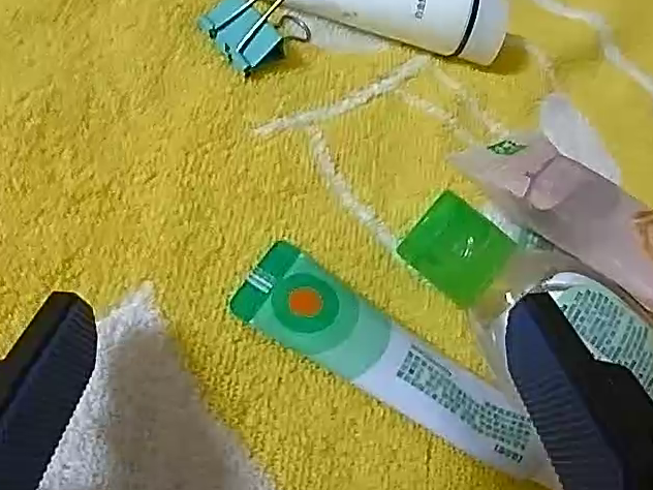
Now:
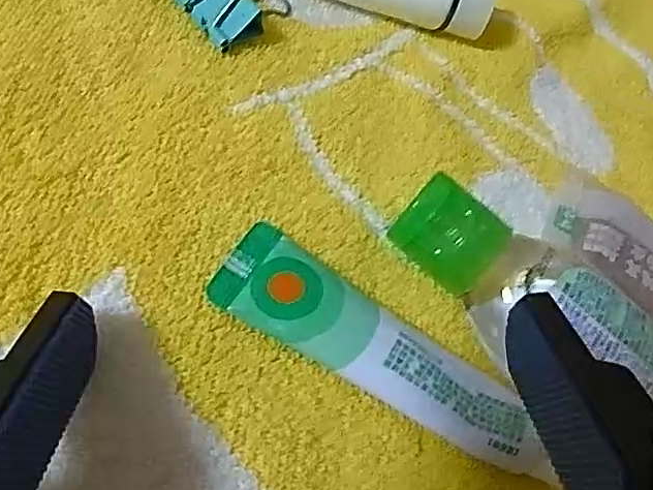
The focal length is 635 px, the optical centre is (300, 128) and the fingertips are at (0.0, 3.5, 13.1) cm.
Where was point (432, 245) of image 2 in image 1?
[440, 261]
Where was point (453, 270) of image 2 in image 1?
[461, 285]
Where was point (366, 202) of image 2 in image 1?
[380, 222]
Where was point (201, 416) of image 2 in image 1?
[224, 422]
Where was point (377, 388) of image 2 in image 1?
[389, 397]
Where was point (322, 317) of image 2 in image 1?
[338, 331]
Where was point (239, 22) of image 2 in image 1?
[261, 47]
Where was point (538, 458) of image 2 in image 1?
[541, 463]
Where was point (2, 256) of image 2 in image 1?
[35, 270]
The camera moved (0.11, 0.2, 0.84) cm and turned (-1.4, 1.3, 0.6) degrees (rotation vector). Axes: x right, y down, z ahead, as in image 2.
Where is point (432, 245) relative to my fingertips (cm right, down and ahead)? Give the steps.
In image 1: (440, 261)
Lens distortion: small
With the camera's turn undone = (440, 261) rotated by (1.4, -1.3, -0.6) degrees = (426, 243)
Disparity in x = 426 − 432 = -6 px, too small to triangulate
Depth by eye ≈ 14.7 cm
Right of the camera = (x − centre x) × depth ÷ focal length = (432 − 300) × 14.7 ÷ 635 = 3.1 cm
Down from the camera = (y − centre y) × depth ÷ focal length = (245 − 128) × 14.7 ÷ 635 = 2.7 cm
From the fingertips = (right, down, depth) − fingertips = (3.1, 2.7, 14.7) − (0.0, 3.5, 13.1) = (3.1, -0.8, 1.6) cm
Between the fingers? no
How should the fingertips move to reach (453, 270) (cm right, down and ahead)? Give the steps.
In image 1: (461, 285)
Lens distortion: small
With the camera's turn undone = (461, 285) rotated by (1.4, -1.3, -0.6) degrees = (446, 266)
Disparity in x = 446 − 453 = -7 px, too small to triangulate
Depth by eye ≈ 14.7 cm
Right of the camera ≈ 3.7 cm
Down from the camera ≈ 3.4 cm
From the fingertips = (right, down, depth) − fingertips = (3.7, 3.4, 14.7) − (0.0, 3.5, 13.1) = (3.7, -0.1, 1.6) cm
Between the fingers? no
